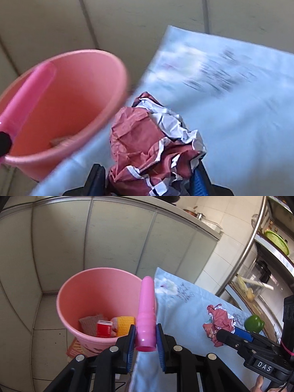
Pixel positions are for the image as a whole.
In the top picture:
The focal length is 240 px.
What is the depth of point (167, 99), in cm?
26.8
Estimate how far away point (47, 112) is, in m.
0.426
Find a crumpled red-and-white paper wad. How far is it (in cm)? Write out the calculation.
Position in the image: (156, 158)
Edge pixels: (113, 162), (193, 170)
Size in the image = √((193 - 113)² + (170 - 162)²) = 80 px
Actual size ≈ 4.0 cm
Distance from the camera = focal length × actual size / size in the image = 240 × 4.0 / 80 = 12.0 cm
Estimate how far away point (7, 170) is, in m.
0.765
